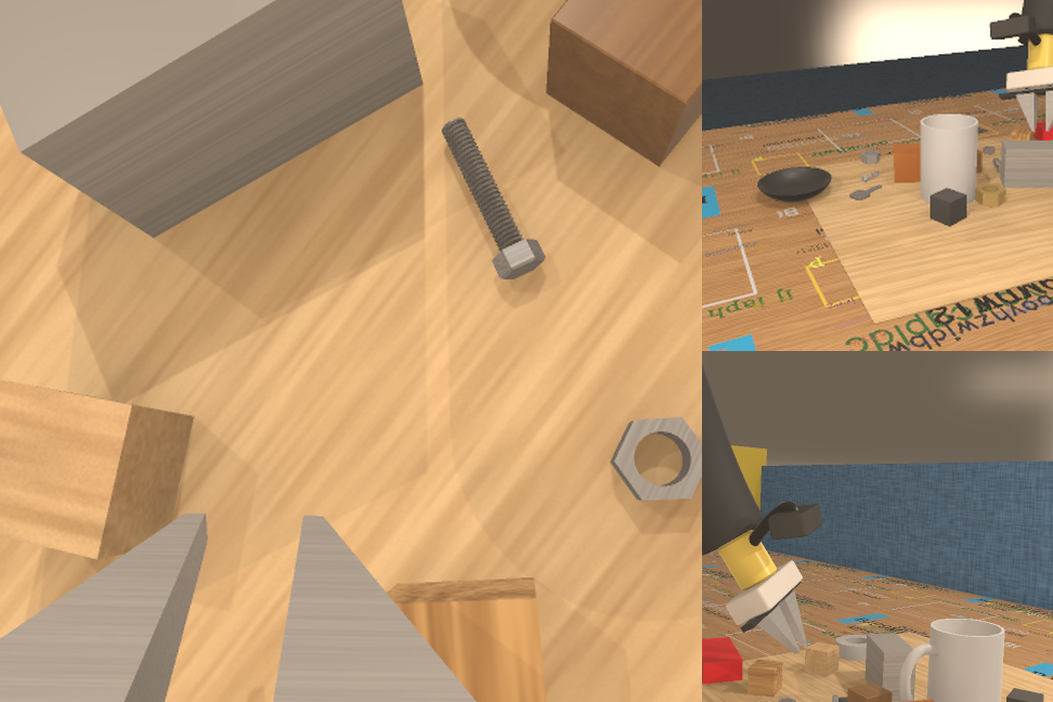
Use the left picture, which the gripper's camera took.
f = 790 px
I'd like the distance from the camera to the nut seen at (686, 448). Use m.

It's roughly 0.157 m from the lens.

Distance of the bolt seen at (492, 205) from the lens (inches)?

It's 6.8 in away.

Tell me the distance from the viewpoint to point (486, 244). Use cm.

17.9 cm from the camera.

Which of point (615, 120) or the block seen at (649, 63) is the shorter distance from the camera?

That's the block seen at (649, 63).

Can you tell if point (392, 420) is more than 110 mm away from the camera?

Yep

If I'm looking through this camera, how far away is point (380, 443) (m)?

I'd estimate 0.177 m.

